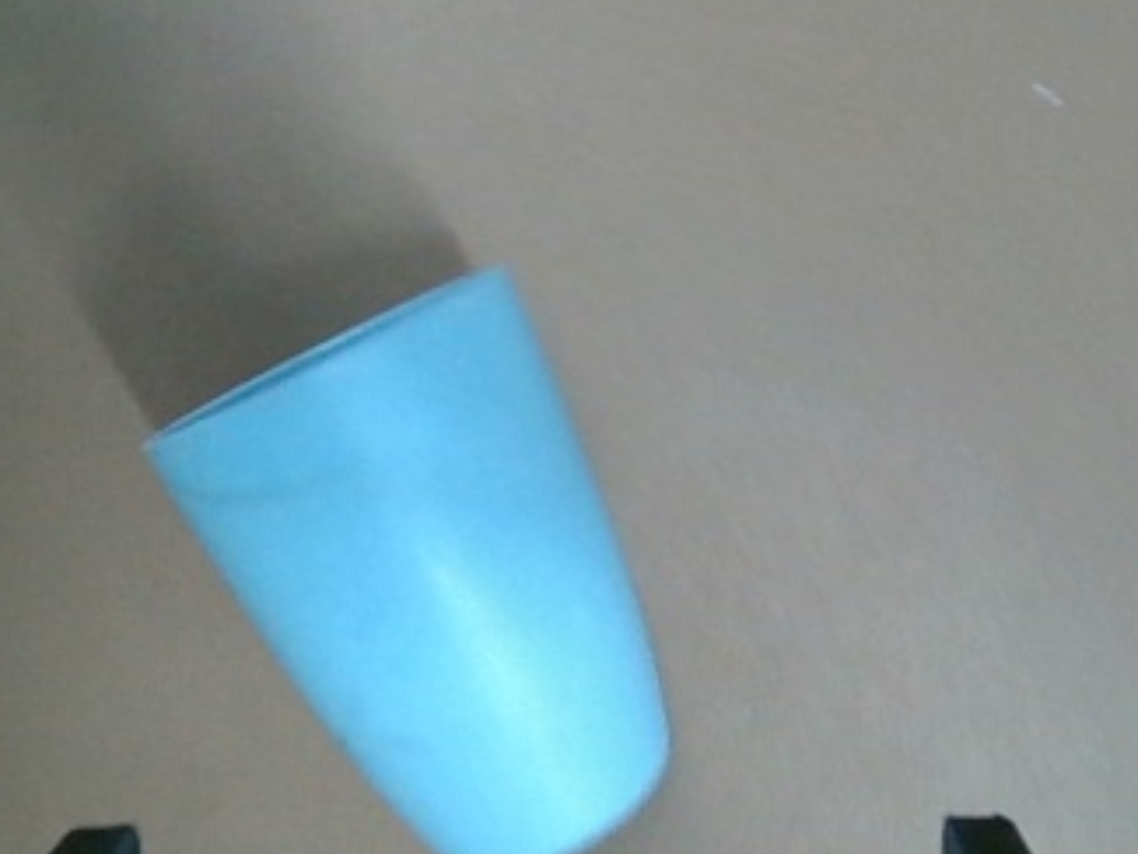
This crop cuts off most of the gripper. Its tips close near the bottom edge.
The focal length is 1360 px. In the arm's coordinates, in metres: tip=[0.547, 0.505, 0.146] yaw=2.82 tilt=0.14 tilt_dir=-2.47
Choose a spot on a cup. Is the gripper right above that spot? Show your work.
Cup: pixel (428, 568)
Spot straight below the gripper: (536, 662)
Offset right in the picture ~ -0.019 m
Offset up in the picture ~ 0.020 m
Picture right, in the arm's axes = (cos(yaw), sin(yaw)) = (cos(2.82), sin(2.82)) = (-0.949, 0.316)
Picture up, in the arm's axes = (-sin(yaw), cos(yaw)) = (-0.316, -0.949)
Move = offset right * picture right + offset up * picture up = -0.019 * (-0.949, 0.316) + 0.020 * (-0.316, -0.949) = (0.012, -0.025) m
Goal = tip + move = (0.547, 0.505) + (0.012, -0.025) = (0.559, 0.480) m
Distance to move = sqrt(0.012**2 + (-0.025)**2) = 0.028 m
Lined up (within 0.02 m)? 0.028 >= 0.02, so no
